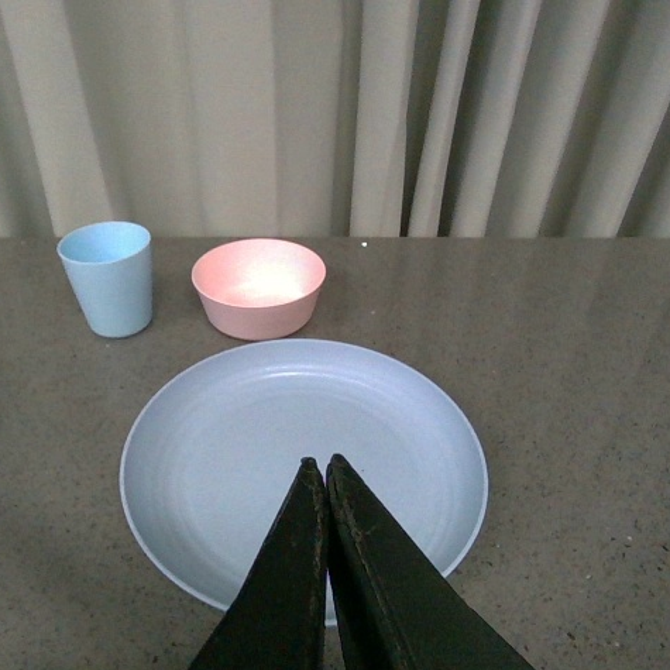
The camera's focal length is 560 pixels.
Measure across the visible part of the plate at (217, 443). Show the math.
Physical size ≈ 21.8 cm
Opposite edges: (121, 494), (476, 440)
Apparent size = √((476 − 121)² + (494 − 440)²) = 359 px
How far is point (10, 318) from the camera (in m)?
0.520
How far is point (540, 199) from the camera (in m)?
0.632
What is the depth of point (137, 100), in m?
0.585
